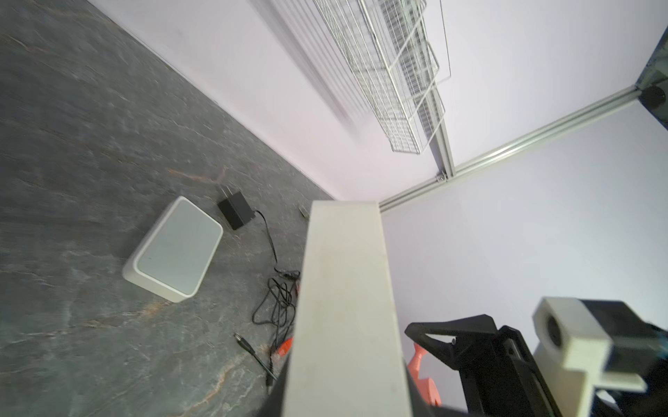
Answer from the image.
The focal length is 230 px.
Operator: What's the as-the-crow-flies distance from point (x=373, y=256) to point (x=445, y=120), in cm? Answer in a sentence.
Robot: Going straight from point (x=373, y=256) to point (x=445, y=120) covers 68.5 centimeters.
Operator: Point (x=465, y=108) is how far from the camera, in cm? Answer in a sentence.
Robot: Relative to the camera, point (x=465, y=108) sits at a depth of 64.3 centimeters.
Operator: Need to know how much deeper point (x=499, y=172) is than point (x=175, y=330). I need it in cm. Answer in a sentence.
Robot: Relative to point (x=175, y=330), point (x=499, y=172) is further back by 57.5 centimeters.
